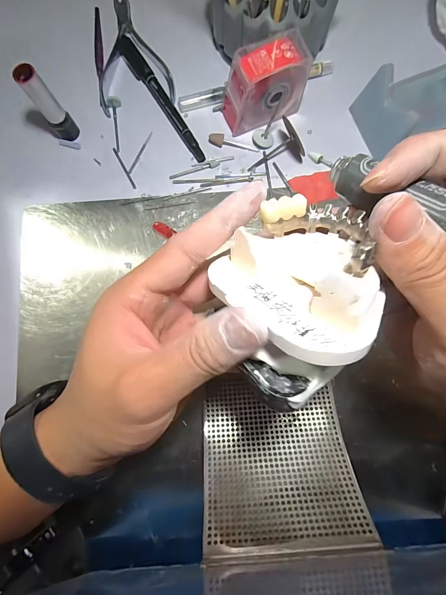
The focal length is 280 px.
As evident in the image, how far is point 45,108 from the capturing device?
0.23 m

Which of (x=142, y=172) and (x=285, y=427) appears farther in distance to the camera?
(x=142, y=172)

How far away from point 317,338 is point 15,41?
1.221 feet

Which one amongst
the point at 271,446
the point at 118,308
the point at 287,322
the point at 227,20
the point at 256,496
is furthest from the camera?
the point at 227,20

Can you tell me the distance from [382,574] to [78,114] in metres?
0.40

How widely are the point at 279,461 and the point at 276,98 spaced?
10.87 inches

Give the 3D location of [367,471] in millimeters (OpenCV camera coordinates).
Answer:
(110, 133, 215)

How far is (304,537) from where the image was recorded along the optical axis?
159 mm

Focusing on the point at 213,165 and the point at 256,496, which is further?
the point at 213,165

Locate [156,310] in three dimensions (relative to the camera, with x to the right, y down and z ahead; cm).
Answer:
(-3.4, 0.6, 14.5)

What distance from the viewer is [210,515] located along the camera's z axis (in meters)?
0.17

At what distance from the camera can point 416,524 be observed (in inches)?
7.50

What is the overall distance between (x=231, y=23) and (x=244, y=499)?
1.141ft

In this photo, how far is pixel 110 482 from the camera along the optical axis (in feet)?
0.72

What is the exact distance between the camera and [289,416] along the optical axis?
0.684 ft

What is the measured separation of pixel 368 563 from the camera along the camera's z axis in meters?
0.15

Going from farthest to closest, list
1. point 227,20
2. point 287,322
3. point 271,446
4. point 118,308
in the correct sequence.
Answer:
point 227,20
point 271,446
point 118,308
point 287,322

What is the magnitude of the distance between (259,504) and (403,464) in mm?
121

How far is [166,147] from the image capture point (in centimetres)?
25.5

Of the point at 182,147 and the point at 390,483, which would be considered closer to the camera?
the point at 390,483

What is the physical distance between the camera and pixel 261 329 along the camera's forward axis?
10.5cm

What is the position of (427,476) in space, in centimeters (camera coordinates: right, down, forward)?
(15.2, 13.3, 20.9)

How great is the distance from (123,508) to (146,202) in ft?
0.81
